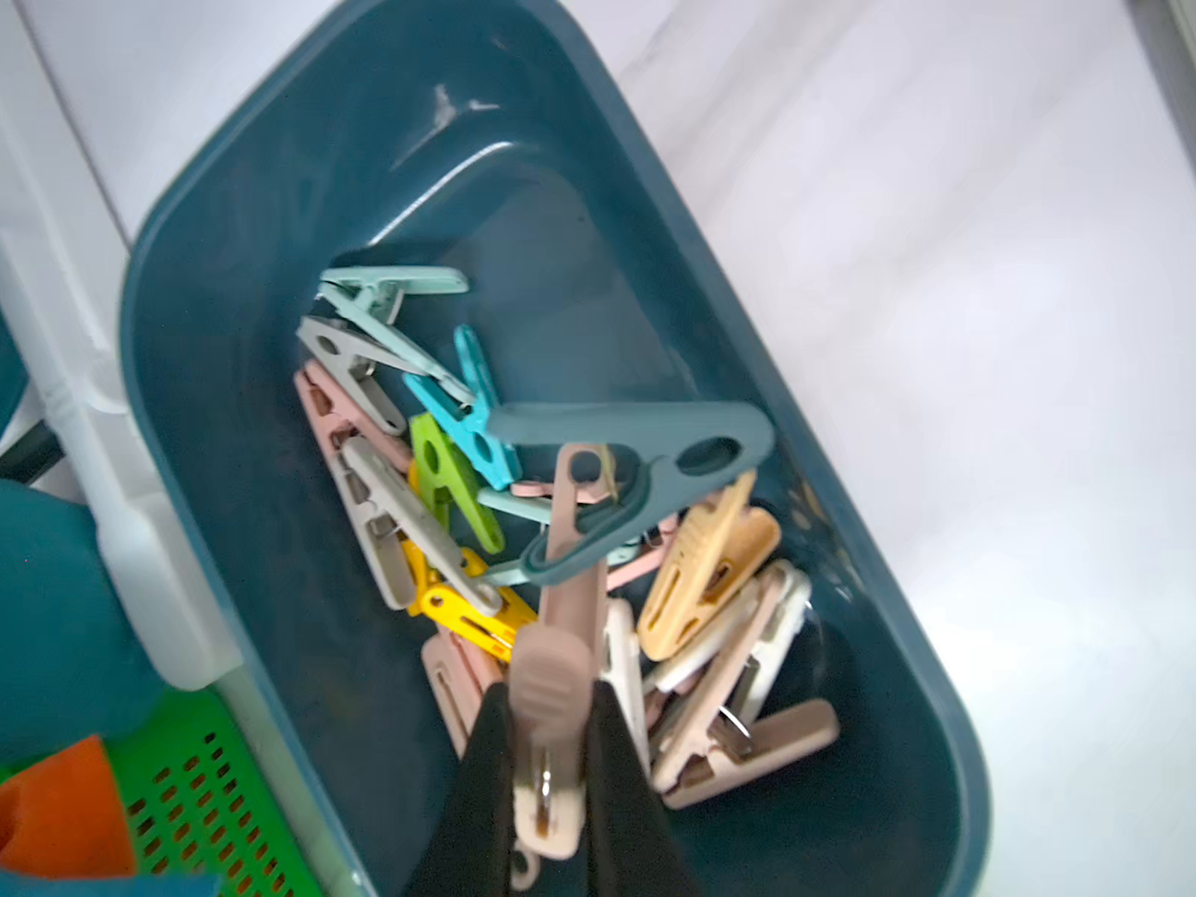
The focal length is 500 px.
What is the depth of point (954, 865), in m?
0.107
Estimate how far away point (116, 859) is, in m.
0.138
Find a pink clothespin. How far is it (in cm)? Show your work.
Position in the image: (336, 415)
Endpoints: (324, 452), (363, 410)
Apparent size = √((363 − 324)² + (452 − 410)²) = 57 px
Actual size ≈ 2.2 cm
Depth = focal length × actual size ÷ apparent size = 500 × 2.2 ÷ 57 = 19.3 cm
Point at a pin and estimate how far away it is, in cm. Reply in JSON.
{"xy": [724, 540], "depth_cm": 14.2}
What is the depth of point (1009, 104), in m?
0.138
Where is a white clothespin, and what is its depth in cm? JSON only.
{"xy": [386, 509], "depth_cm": 17.7}
